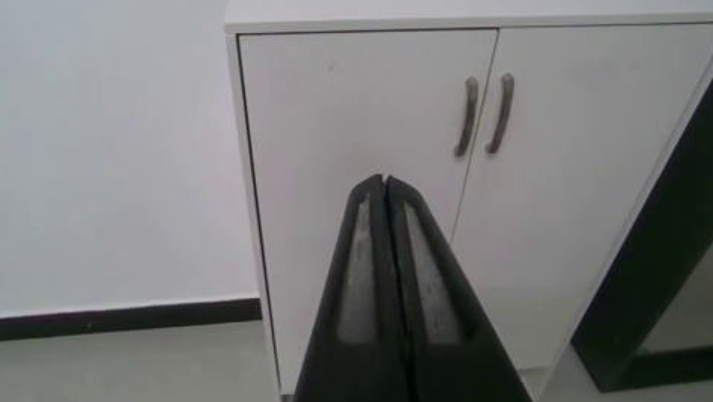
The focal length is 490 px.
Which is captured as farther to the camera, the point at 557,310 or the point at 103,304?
the point at 103,304

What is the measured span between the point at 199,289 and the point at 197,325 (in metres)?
0.12

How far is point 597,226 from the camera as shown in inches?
27.91

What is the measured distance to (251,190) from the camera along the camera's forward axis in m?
0.55

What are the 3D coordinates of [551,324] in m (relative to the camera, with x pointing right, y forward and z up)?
(0.338, 0.853, -0.214)

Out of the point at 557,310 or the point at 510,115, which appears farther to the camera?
the point at 557,310

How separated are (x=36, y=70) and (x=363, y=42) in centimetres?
56.1

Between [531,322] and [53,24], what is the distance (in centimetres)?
88.3

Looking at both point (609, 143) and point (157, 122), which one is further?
point (157, 122)

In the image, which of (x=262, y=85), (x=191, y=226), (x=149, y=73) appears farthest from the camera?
(x=191, y=226)

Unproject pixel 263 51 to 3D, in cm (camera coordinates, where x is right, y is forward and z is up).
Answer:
(-8.6, 45.7, 13.8)

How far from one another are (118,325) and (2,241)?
12.07 inches

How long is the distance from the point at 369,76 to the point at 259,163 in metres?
0.15

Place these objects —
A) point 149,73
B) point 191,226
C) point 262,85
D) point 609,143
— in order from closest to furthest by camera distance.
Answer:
point 262,85 → point 609,143 → point 149,73 → point 191,226

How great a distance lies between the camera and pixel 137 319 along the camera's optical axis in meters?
1.10

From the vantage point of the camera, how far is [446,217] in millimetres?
646

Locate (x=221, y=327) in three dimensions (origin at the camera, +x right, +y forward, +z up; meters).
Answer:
(-0.319, 1.143, -0.298)

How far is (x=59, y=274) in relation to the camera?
3.279ft

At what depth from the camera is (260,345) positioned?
3.652 ft

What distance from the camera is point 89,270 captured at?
1002 millimetres

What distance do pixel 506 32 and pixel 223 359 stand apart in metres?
0.91

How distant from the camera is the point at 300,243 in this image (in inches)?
24.55

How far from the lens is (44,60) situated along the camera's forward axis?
0.73m
